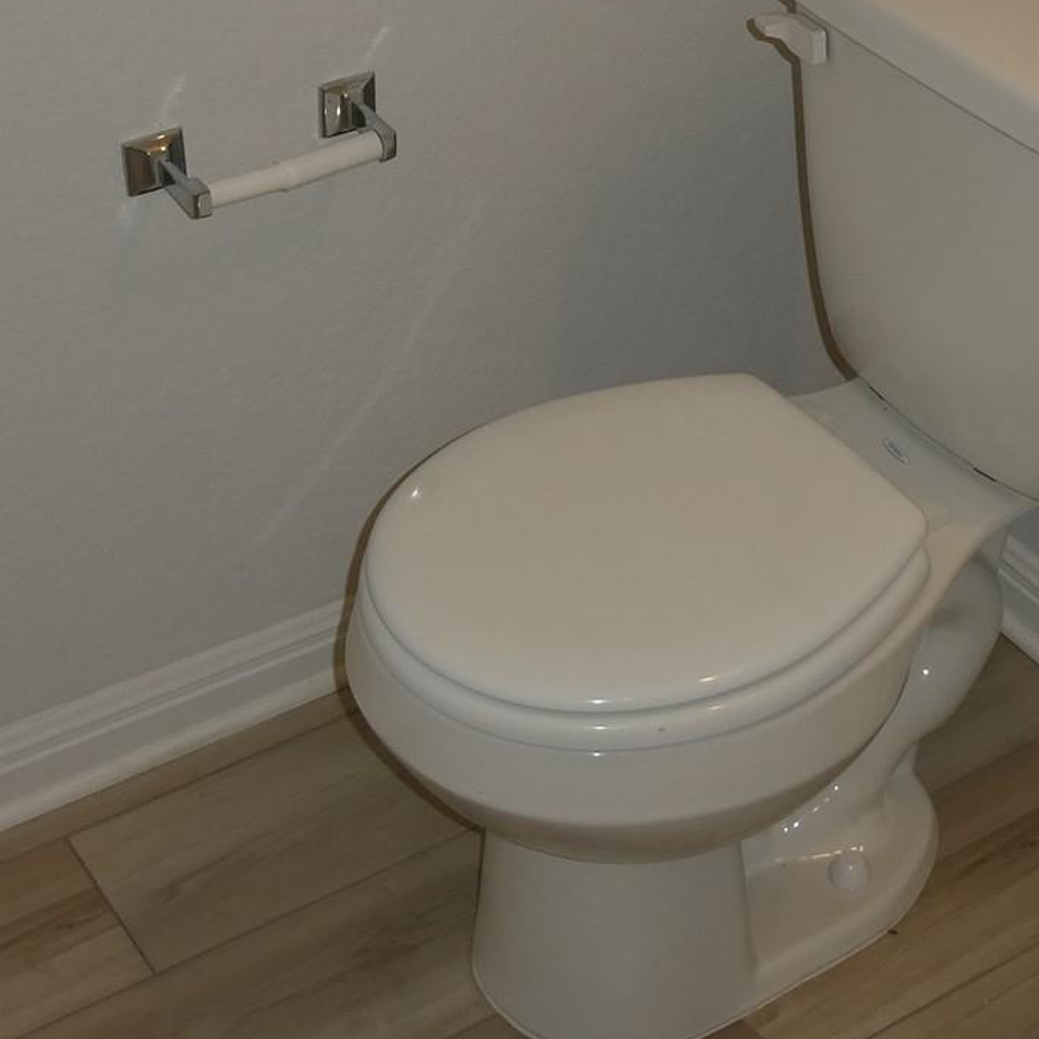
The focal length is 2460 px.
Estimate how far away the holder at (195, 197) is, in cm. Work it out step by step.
Opposite edges: (125, 192), (384, 118)
True size ≈ 21.2 cm
Size in the image = √((384 - 125)² + (192 - 118)²) = 269 px
Depth = focal length · true size / size in the image = 2460 · 21.2 / 269 = 193.9 cm
